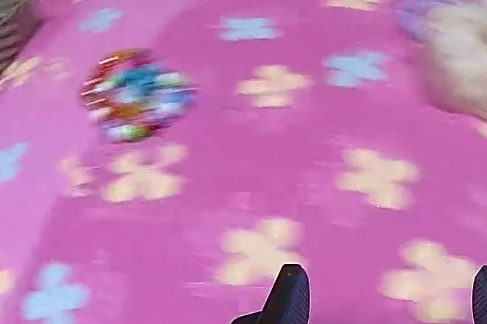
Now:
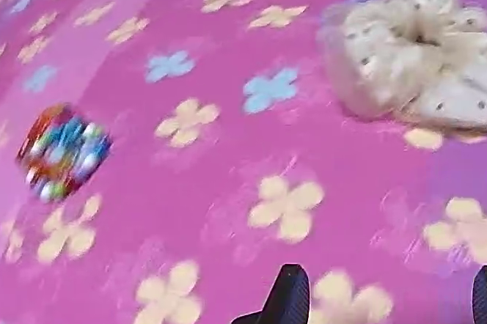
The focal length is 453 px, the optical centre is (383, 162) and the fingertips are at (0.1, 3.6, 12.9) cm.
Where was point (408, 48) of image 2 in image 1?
out of view
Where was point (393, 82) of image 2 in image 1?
[477, 81]
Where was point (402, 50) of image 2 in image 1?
[485, 53]
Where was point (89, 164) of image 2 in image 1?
[169, 111]
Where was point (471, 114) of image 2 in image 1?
out of view
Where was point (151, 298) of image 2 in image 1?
[240, 250]
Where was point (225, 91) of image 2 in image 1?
[309, 63]
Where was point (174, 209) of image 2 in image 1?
[262, 167]
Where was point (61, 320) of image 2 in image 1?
[133, 264]
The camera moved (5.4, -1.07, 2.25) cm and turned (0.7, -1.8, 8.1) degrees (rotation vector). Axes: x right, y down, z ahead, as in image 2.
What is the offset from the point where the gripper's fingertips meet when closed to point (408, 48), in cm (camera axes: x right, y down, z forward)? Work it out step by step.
In image 1: out of view, so can't triangulate
Depth by eye ≈ 24.9 cm
Right of the camera = (x − centre x) × depth / focal length = (408 − 383) × 24.9 / 453 = 1.4 cm
Down from the camera = (y − centre y) × depth / focal length = (48 − 162) × 24.9 / 453 = -6.3 cm
Offset = (right, down, depth) − fingertips = (1.4, -6.3, 24.9) − (0.1, 3.6, 12.9) = (1.3, -9.9, 12.0) cm
Between the fingers? no
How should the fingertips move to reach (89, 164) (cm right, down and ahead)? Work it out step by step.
In image 1: (169, 111)
Lens distortion: too large to triangulate
Depth by eye ≈ 23.5 cm
Right of the camera ≈ -18.0 cm
Down from the camera ≈ 0.1 cm
Offset = (right, down, depth) − fingertips = (-18.0, 0.1, 23.5) − (0.1, 3.6, 12.9) = (-18.1, -3.5, 10.6) cm
Between the fingers? no
